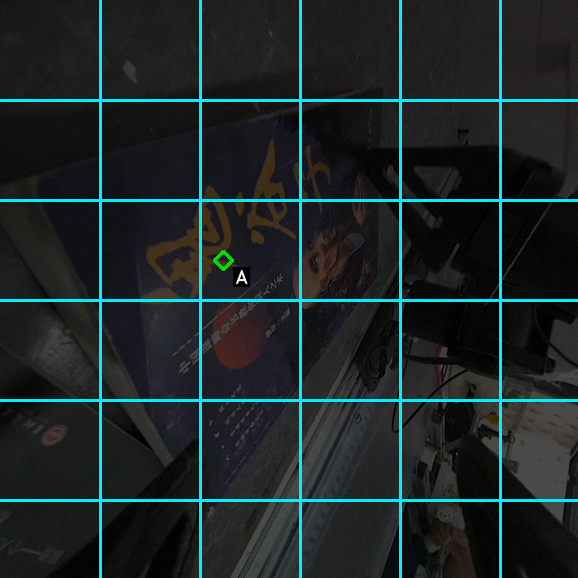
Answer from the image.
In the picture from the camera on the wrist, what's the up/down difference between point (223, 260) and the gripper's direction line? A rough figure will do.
Should be 3 cm up.
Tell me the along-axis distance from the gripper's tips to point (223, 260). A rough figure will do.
Estimated 6 cm.
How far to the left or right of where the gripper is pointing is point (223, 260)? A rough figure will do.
5 cm to the left or so.
